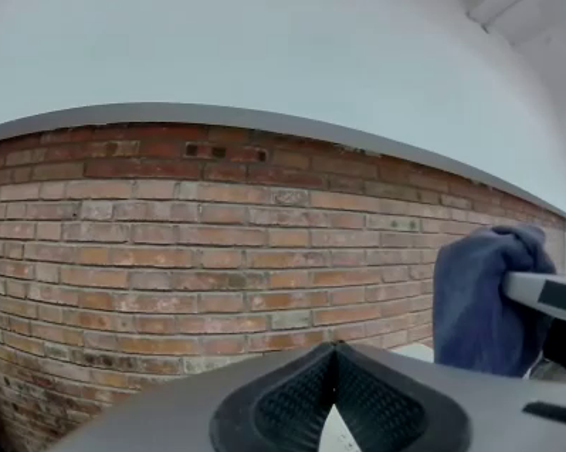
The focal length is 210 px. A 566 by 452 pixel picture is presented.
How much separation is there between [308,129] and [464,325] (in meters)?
0.554

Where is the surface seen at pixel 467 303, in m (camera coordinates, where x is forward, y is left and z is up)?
(0.132, -0.155, -0.067)

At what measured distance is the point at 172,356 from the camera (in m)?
0.519

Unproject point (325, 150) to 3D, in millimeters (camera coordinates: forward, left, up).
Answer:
(650, -128, 240)

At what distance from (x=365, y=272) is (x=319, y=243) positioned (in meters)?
0.180

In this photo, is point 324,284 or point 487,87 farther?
point 487,87

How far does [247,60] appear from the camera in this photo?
489 mm

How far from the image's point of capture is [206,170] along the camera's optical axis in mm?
589

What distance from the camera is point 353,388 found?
0.077 metres

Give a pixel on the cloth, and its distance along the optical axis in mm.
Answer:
[485, 299], 123 mm

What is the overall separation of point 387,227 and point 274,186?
39.5 cm

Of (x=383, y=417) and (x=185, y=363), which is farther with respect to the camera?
(x=185, y=363)

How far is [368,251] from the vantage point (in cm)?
63.6

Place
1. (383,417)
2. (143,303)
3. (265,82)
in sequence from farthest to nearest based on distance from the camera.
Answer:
(143,303), (265,82), (383,417)

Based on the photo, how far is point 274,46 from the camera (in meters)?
0.505

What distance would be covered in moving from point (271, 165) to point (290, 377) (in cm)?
59.6

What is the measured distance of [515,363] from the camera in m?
0.096

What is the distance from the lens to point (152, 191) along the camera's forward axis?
0.562m
